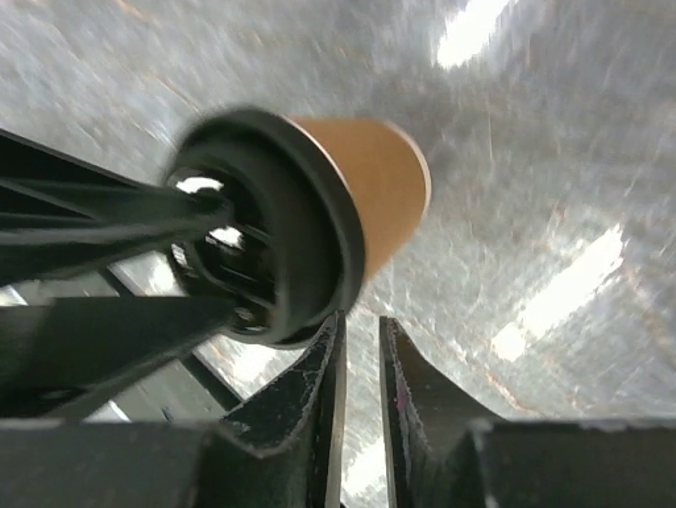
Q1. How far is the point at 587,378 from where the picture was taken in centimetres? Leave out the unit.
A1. 23.2

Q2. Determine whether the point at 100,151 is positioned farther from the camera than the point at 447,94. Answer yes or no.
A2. yes

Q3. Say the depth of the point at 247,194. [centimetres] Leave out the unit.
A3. 16.0

